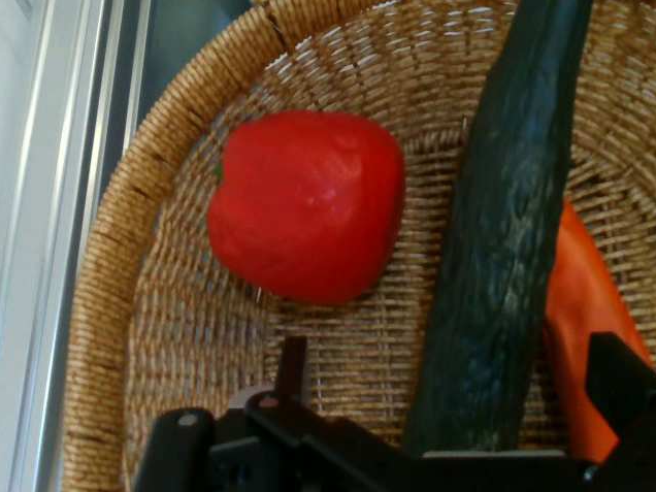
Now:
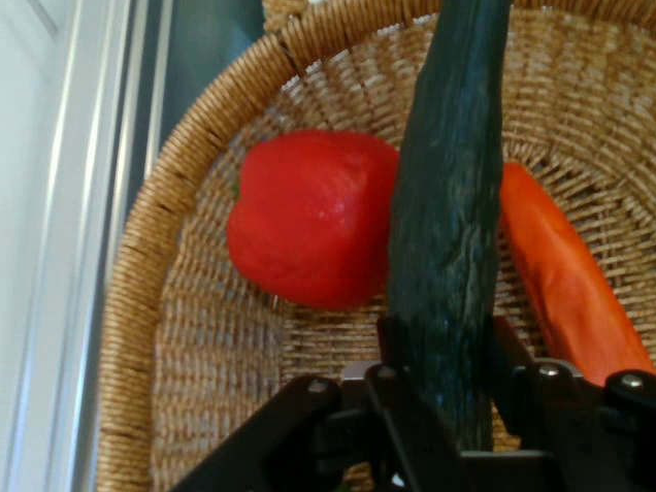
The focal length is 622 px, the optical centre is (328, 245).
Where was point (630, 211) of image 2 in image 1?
[637, 203]
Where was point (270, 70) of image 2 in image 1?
[257, 45]
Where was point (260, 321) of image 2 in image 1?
[242, 315]
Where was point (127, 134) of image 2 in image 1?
[102, 116]
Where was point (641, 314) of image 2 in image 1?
[647, 311]
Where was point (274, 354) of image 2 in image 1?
[257, 350]
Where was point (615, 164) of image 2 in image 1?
[621, 153]
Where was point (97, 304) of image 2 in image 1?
[67, 294]
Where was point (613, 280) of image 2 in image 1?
[618, 275]
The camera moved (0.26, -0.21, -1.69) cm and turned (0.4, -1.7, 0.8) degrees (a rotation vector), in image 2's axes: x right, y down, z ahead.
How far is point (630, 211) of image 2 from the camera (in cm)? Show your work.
Same point in image 1: (637, 203)
Lens distortion: small
Corrected for the turn = (637, 203) rotated by (-0.4, 1.7, -0.8) degrees = (660, 202)
Parallax in x = 660 - 630 = 30 px
Pixels from centre = 660 - 328 = 332 px
Depth = (focal length * move right - pixels from centre * move ahead) / parallax = (622 * 0.26 - 332 * (-1.69)) / 30 = (161.72 - (-561.08)) / 30 = 722.8 / 30 = 24.1 cm
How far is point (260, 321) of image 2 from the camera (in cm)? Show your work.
Same point in image 1: (242, 315)
Lens distortion: small
Corrected for the turn = (242, 315) rotated by (-0.4, 1.7, -0.8) degrees = (262, 320)
Parallax in x = 262 - 260 = 2 px, too small to triangulate
Depth by eye ≈ 29.1 cm
